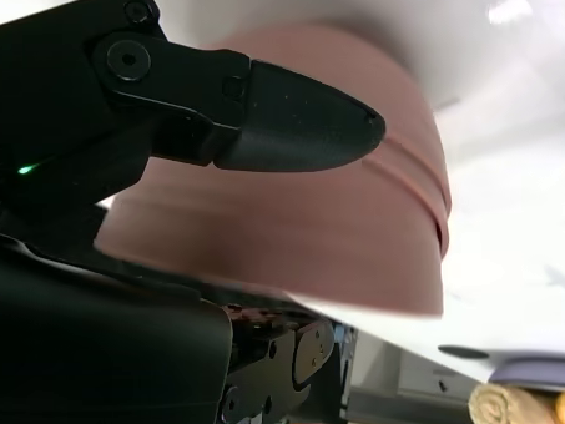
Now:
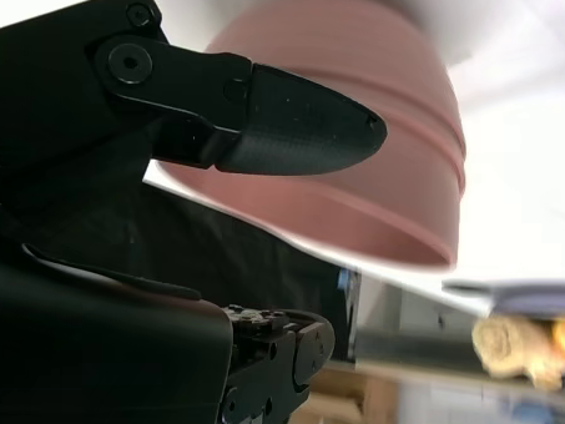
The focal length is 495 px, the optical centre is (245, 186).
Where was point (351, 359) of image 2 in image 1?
[343, 421]
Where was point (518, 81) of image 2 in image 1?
[511, 132]
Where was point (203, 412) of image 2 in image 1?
on the gripper
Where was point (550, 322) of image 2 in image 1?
[553, 396]
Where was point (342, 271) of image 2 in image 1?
[337, 325]
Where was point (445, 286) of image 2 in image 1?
[442, 348]
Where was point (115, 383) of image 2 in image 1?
on the gripper
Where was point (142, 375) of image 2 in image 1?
on the gripper
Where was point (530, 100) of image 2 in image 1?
[525, 153]
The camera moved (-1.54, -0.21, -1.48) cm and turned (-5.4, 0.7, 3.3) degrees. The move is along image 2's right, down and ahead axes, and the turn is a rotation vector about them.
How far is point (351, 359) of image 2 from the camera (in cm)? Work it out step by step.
Same point in image 1: (343, 421)
Lens distortion: small
Without the rotation = (343, 421) rotated by (5.4, -0.7, -3.3) degrees = (345, 360)
Parallax in x = 345 - 351 = -6 px, too small to triangulate
Estimated depth: about 99.9 cm
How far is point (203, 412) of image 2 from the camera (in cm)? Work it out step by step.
Same point in image 1: it moves with the camera, so can't triangulate
Estimated depth: about 8.8 cm
